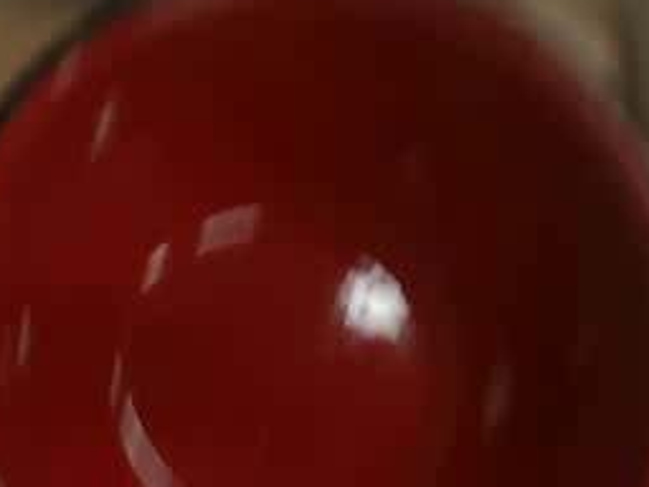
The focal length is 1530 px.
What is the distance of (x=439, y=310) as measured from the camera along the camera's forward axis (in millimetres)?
359

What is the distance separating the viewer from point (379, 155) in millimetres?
355

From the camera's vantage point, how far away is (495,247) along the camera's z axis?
35.2cm

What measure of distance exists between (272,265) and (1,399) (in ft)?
0.247

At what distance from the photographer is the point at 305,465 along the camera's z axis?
345 millimetres

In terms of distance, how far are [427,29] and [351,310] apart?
67 millimetres

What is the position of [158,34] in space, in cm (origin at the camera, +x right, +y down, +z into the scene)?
(-3.6, -4.5, 33.0)

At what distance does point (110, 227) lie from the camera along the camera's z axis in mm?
343

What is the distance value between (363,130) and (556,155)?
43 millimetres

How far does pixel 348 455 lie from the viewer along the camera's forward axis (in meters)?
0.348

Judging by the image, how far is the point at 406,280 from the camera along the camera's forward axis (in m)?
0.360

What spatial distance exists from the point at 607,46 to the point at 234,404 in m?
0.138

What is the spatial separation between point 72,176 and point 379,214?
7.3cm

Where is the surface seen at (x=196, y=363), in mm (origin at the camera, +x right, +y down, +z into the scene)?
(-29, 28, 350)

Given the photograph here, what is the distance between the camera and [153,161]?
345 mm

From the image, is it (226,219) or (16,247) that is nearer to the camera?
(16,247)

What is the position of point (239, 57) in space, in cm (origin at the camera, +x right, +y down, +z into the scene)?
(-1.9, -4.1, 34.0)

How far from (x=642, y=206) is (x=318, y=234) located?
2.90 inches

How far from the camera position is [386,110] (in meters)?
0.349
